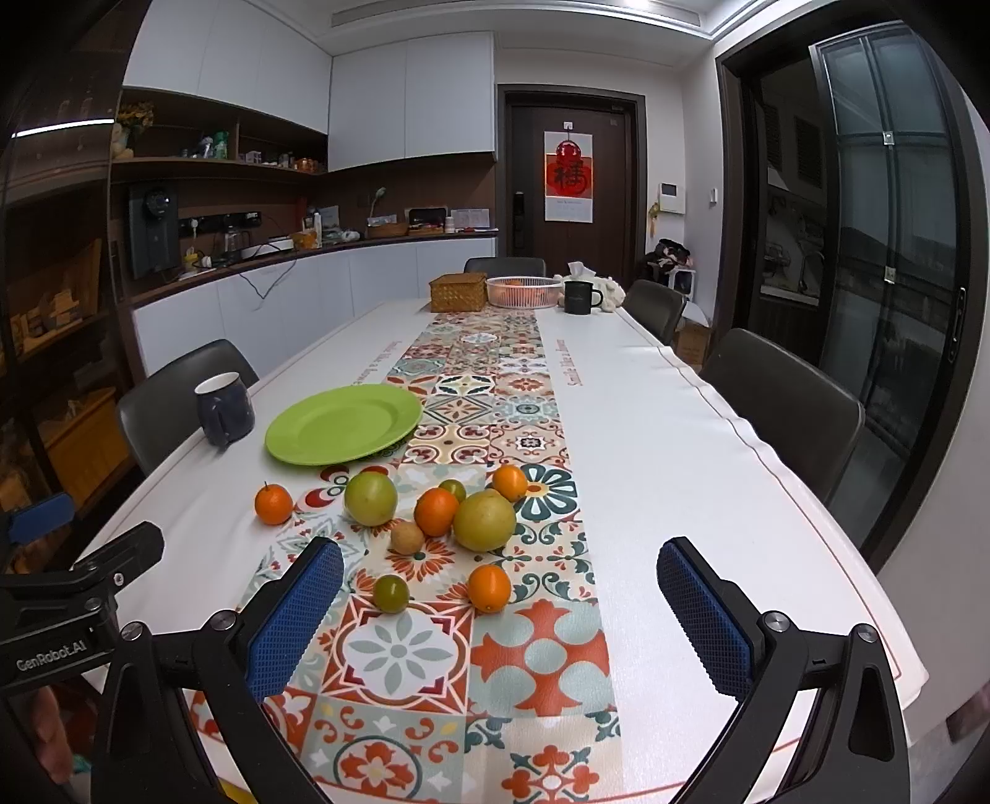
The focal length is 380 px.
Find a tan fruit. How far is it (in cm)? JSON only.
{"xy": [406, 537], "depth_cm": 29.2}
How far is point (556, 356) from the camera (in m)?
0.746
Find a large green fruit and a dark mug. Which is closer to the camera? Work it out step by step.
Large green fruit: at (370, 498), depth ≈ 31.0 cm
Dark mug: at (223, 407), depth ≈ 43.4 cm
Comparison: 31.0 < 43.4
Closer to the camera: large green fruit
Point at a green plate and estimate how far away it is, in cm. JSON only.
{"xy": [344, 424], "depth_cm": 49.4}
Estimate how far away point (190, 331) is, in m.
0.889
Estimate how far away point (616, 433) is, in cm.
47.9
